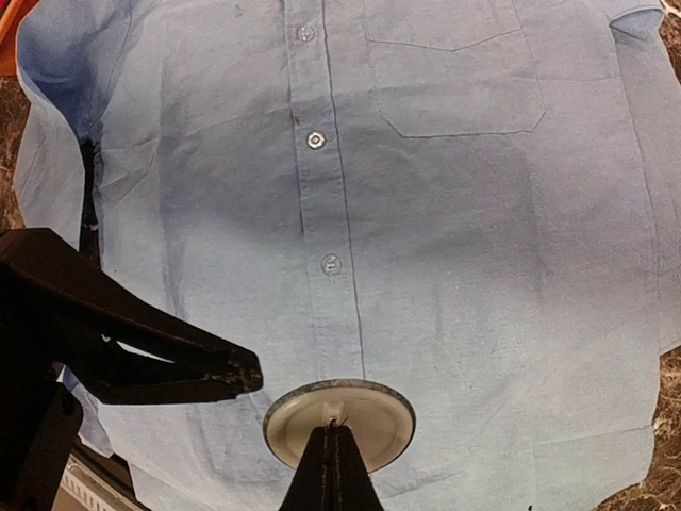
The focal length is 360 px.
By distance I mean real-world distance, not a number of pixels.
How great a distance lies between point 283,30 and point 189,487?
1.143ft

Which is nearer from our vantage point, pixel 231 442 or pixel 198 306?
pixel 231 442

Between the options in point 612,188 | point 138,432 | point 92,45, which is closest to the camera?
point 612,188

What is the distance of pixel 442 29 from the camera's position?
0.717 ft

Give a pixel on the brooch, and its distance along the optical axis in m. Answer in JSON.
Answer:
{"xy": [378, 421], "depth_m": 0.092}

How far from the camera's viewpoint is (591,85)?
191 millimetres

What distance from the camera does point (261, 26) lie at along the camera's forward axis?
0.24 m

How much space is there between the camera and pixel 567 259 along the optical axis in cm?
19.8

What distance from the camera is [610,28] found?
174 millimetres

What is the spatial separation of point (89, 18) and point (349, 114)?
27.9 centimetres

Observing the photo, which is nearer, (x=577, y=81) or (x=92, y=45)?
(x=577, y=81)

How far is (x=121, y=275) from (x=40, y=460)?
206 mm

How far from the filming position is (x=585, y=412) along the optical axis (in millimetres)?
191

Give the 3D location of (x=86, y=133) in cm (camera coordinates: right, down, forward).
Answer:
(-23.3, -11.7, 28.0)

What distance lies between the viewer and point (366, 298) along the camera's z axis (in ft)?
0.74

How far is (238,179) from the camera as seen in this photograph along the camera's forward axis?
9.73 inches

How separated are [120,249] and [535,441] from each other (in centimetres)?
34.4

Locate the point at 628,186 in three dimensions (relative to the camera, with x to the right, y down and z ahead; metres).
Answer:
(0.201, -0.047, 0.187)
